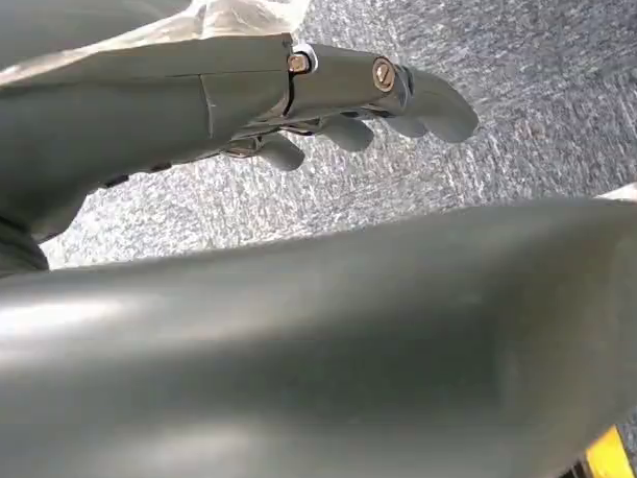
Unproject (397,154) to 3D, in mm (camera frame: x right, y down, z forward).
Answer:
(113, -119, 628)

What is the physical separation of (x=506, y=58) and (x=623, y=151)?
0.19m

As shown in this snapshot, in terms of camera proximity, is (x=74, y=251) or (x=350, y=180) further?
(x=74, y=251)

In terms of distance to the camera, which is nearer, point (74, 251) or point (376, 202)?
point (376, 202)

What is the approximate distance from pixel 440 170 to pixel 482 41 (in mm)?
181

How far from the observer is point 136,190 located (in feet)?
2.88

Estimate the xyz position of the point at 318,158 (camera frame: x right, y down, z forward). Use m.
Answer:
(0.001, -0.124, 0.688)

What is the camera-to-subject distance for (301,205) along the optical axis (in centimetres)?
69.7

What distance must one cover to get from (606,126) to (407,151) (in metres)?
0.25

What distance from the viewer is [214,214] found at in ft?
2.56

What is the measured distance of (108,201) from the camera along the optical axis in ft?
3.00

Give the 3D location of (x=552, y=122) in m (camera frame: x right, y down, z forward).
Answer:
(0.290, -0.144, 0.534)

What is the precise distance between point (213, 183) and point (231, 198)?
0.05m

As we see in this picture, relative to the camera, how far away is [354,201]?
0.65 meters

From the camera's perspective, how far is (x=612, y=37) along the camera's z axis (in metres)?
0.51

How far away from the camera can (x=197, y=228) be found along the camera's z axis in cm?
79.7

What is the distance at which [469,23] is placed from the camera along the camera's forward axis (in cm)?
59.3

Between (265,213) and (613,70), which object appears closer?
(613,70)

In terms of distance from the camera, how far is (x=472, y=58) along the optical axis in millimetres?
588

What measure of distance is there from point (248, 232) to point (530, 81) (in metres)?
0.47

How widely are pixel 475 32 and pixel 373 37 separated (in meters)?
0.15
